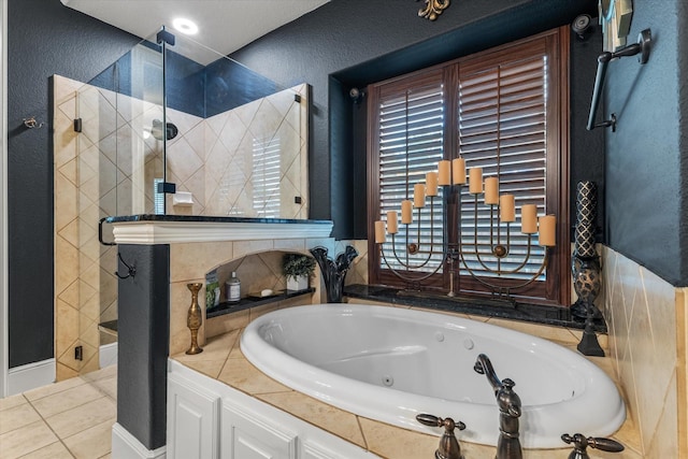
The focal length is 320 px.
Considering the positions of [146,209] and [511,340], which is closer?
[511,340]

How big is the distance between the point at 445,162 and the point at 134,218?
161 cm

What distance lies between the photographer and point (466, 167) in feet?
6.45

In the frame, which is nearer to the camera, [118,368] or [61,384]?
[118,368]

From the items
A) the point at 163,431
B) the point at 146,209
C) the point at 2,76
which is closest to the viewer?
the point at 163,431

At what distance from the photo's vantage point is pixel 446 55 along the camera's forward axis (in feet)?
6.57

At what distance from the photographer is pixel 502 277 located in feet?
6.14

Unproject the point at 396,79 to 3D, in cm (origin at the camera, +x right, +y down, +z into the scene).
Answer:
(37, -106, 228)

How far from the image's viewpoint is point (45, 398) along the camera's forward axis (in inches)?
80.0

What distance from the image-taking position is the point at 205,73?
263 centimetres

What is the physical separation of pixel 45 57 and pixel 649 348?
3.35 meters

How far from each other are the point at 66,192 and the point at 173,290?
1530mm

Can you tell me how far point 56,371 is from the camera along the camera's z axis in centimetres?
222

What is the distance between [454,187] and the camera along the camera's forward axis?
2.03 meters

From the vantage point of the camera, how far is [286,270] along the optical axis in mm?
2178

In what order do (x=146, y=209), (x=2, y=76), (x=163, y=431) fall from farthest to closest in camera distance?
(x=2, y=76) > (x=146, y=209) > (x=163, y=431)

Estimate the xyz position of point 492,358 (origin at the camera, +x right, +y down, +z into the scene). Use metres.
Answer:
(0.67, 0.58, 1.47)

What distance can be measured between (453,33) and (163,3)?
1.97 meters

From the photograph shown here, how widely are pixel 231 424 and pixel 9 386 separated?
1.99 m

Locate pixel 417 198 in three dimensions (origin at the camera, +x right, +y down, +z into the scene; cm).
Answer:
(46, -19, 202)

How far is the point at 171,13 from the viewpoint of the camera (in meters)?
2.37

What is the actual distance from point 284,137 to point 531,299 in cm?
197
